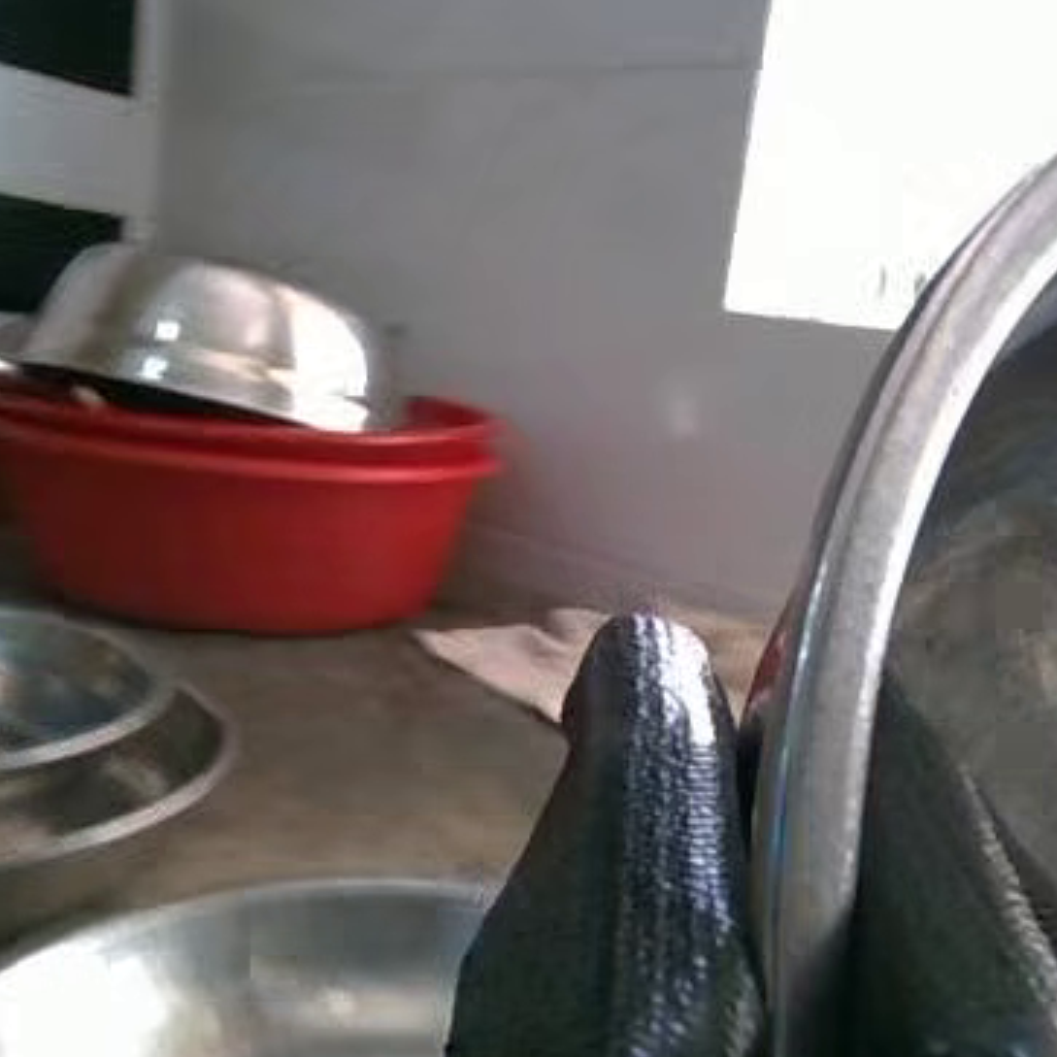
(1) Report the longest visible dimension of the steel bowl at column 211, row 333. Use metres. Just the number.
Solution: 0.174
